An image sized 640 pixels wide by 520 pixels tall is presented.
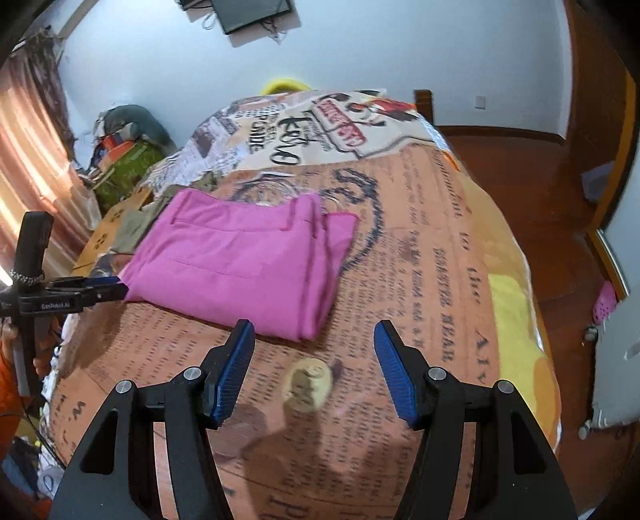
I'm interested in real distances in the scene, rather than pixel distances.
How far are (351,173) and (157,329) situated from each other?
28.7 cm

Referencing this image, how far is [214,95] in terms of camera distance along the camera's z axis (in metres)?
1.214

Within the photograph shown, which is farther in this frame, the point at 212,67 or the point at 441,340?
the point at 212,67

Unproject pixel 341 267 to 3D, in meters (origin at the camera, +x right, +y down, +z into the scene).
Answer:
(0.026, 0.002, 0.232)

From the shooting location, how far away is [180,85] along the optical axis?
111.9 centimetres

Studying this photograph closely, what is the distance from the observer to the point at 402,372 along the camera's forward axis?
3.05 inches

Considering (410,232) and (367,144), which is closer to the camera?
(410,232)

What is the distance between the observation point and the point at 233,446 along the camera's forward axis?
113mm

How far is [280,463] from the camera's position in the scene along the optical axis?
0.109 m

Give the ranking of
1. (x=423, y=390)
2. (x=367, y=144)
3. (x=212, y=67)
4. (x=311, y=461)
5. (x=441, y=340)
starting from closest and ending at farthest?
1. (x=423, y=390)
2. (x=311, y=461)
3. (x=441, y=340)
4. (x=367, y=144)
5. (x=212, y=67)

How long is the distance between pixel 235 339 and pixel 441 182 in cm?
28.0

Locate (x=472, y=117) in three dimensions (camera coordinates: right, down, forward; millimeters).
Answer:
(1067, -993, 1173)

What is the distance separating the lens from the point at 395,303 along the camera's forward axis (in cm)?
19.1

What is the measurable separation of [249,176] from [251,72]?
50.46 inches

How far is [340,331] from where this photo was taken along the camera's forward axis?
186 mm

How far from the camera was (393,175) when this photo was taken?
0.280 metres

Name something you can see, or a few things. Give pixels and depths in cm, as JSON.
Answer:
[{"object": "bed", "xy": [432, 256], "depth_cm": 21.0}]

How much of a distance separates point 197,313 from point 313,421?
0.125 m
